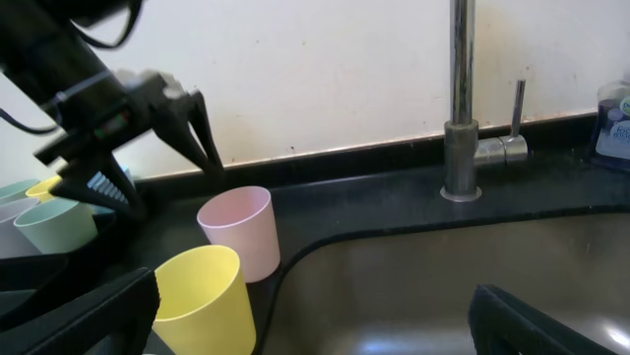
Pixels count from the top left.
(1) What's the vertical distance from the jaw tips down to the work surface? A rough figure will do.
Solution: 17 centimetres
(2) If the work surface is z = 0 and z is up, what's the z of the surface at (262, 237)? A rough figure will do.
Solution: 5 centimetres
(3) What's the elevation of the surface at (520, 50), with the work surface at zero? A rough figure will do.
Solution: 14 centimetres
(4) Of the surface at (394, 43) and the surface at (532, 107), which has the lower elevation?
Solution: the surface at (532, 107)
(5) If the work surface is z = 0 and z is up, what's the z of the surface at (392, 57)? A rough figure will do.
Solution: 16 centimetres
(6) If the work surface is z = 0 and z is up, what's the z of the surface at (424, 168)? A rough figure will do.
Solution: 0 centimetres
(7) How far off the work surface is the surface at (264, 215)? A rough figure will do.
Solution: 7 centimetres
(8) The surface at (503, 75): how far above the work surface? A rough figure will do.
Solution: 11 centimetres
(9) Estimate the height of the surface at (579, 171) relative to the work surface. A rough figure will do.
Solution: 0 centimetres
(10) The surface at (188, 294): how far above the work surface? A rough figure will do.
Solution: 5 centimetres
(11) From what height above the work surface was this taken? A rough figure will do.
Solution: 24 centimetres
